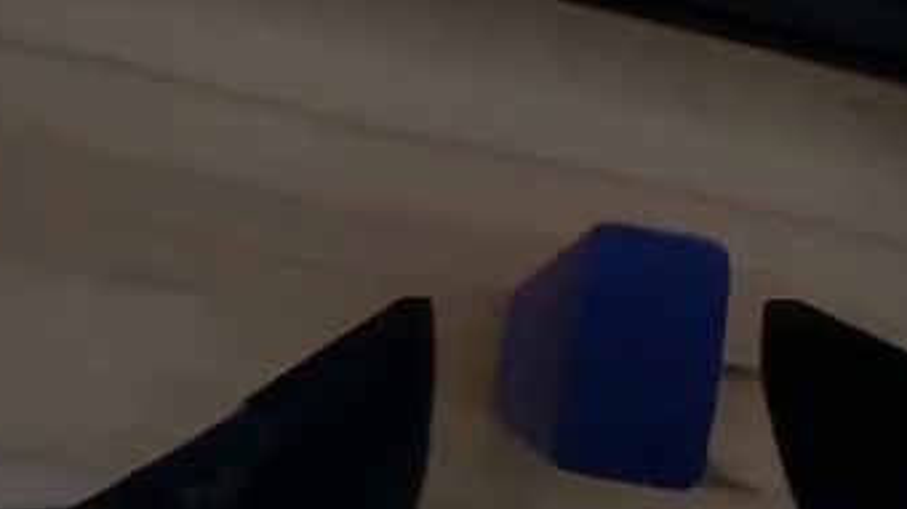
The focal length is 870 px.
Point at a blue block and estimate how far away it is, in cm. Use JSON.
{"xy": [614, 355], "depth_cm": 8.5}
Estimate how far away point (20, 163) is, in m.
0.150
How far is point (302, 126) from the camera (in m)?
0.158
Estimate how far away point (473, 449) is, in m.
0.150
